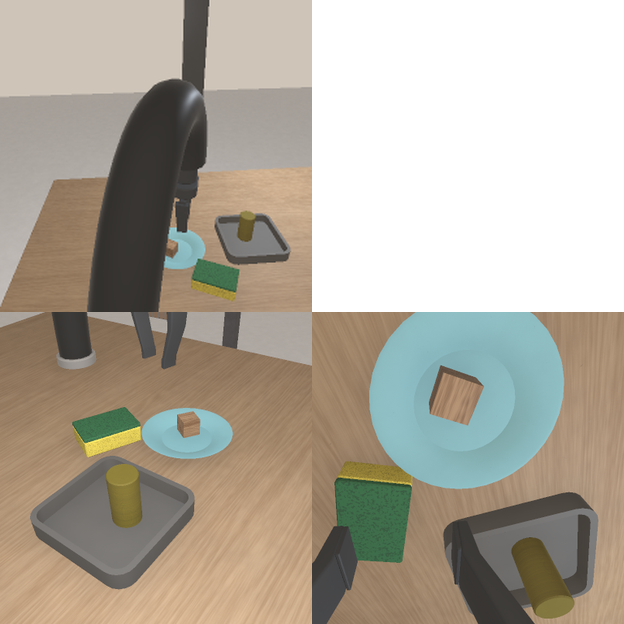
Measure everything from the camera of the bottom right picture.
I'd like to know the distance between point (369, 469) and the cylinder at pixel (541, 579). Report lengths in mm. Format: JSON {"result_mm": 195}
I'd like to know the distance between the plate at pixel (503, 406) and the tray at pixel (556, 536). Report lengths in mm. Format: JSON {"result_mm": 175}
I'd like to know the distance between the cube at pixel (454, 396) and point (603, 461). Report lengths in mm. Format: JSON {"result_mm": 171}
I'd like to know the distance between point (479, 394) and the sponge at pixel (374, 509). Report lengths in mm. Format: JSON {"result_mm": 126}
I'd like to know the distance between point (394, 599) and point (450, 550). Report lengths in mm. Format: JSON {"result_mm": 148}
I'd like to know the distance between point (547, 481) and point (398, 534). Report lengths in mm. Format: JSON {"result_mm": 155}
